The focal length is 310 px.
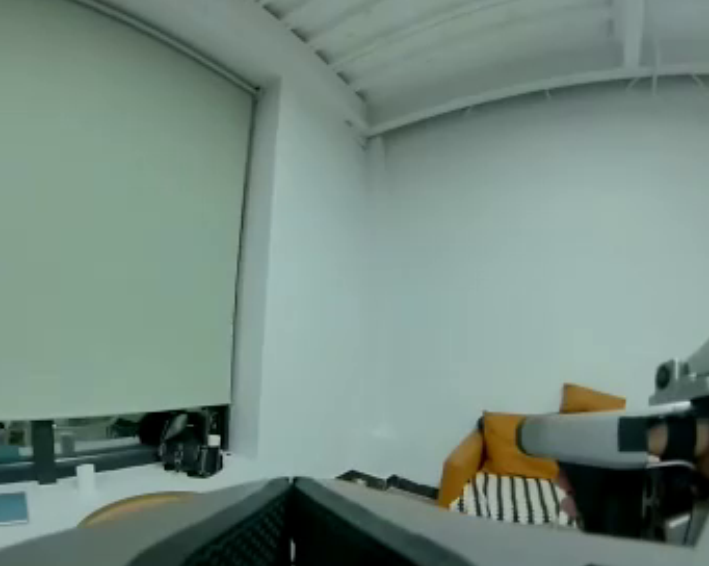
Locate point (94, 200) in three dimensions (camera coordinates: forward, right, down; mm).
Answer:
(984, -1003, -366)

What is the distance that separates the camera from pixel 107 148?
1037 mm

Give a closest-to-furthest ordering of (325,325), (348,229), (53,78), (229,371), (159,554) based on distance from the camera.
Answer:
1. (159,554)
2. (53,78)
3. (229,371)
4. (325,325)
5. (348,229)

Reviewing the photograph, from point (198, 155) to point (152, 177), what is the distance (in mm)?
308

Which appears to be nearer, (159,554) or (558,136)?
(159,554)

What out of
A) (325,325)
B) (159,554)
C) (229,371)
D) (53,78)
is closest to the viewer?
(159,554)

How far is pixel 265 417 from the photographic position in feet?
4.65

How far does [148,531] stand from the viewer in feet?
0.16

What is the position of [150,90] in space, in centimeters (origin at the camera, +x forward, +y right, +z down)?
(121.9, -92.0, -96.8)

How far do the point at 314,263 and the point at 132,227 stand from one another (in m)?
1.02

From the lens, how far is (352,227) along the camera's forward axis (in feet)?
7.43

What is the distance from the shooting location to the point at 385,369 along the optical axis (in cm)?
220.1

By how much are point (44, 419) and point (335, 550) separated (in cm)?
132.1

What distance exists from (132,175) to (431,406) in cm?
214.0

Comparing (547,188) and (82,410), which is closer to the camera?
(82,410)

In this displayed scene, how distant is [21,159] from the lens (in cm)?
73.6

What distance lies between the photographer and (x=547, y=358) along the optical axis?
5.725ft

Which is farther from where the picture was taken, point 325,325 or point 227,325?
point 325,325

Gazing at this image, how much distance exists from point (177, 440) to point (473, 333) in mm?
1789

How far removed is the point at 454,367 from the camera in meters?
1.99

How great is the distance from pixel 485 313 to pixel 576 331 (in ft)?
1.81

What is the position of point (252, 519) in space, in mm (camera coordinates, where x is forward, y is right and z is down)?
(67, -25, 63)

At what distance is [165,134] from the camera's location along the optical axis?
1282 mm
